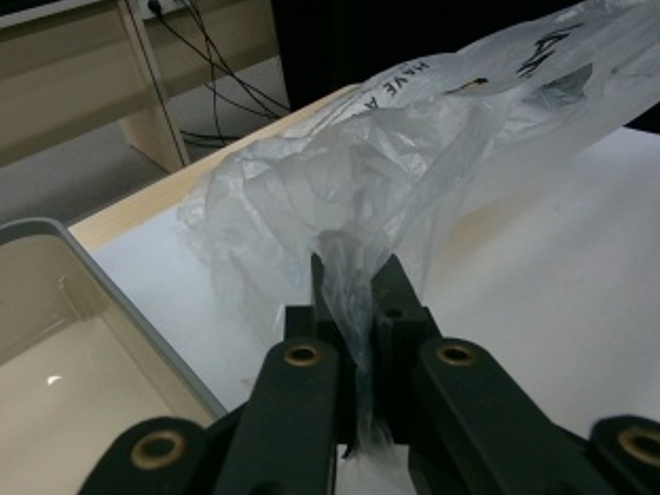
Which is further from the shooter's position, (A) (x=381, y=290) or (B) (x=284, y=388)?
(A) (x=381, y=290)

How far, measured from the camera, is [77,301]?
0.324m

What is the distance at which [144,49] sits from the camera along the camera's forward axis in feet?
4.904

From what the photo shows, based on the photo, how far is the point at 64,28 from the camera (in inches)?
51.97

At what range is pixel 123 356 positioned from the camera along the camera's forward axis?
0.304 meters

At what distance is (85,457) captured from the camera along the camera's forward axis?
252 mm

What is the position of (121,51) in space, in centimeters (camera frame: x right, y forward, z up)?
(-68.4, 146.6, 64.1)

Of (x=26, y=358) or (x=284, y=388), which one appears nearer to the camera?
(x=284, y=388)

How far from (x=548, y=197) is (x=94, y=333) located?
377mm

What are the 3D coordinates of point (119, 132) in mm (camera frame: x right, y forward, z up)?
(-1067, 2268, 583)

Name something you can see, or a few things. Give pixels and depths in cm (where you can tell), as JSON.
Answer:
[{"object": "bag", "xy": [415, 155]}, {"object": "empty grey bin", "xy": [77, 314], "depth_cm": 32.8}]

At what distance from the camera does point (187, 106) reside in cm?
195.2

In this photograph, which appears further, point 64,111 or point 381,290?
point 64,111

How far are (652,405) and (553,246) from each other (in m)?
0.131

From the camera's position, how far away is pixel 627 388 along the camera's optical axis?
10.16 inches

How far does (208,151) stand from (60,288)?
1.771 m

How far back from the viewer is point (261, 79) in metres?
1.805

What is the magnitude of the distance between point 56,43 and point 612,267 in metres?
1.551
